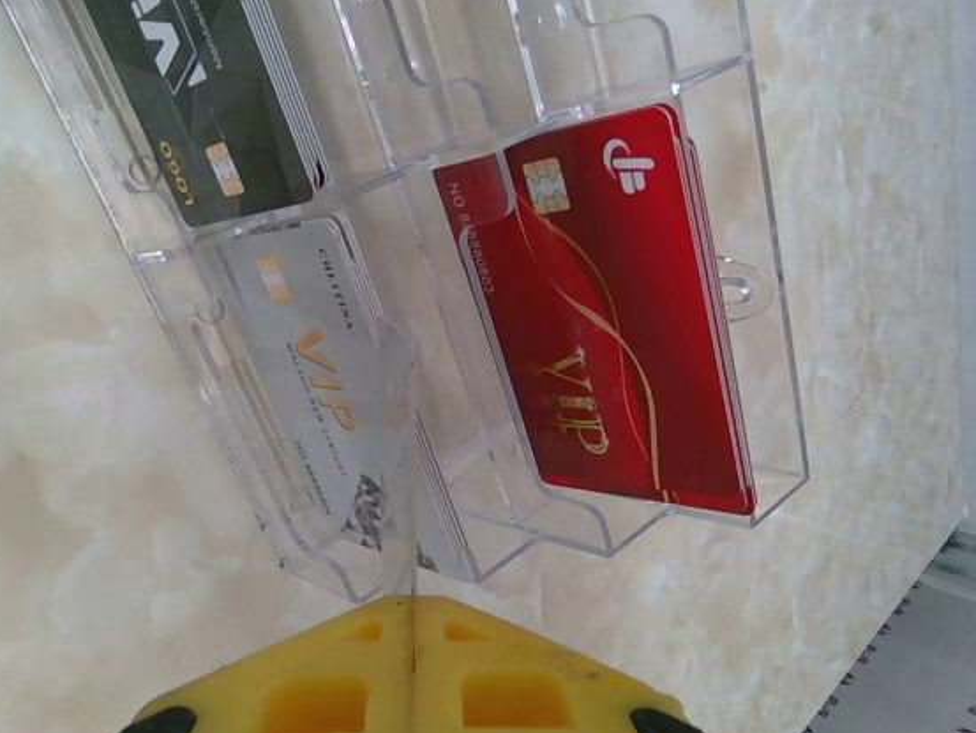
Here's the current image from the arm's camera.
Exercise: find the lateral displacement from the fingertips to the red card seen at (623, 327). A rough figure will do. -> 4 cm to the right
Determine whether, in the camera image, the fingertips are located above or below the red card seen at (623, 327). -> below
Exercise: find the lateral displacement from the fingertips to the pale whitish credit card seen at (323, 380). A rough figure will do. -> 2 cm to the left
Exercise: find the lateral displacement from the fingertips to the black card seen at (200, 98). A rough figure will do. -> 4 cm to the left
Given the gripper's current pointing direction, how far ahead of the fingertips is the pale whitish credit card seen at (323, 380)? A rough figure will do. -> 8 cm
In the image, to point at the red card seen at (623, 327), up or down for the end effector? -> up
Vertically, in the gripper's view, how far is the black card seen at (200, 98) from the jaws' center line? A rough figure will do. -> 6 cm up
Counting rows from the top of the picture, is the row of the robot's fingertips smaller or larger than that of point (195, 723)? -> smaller
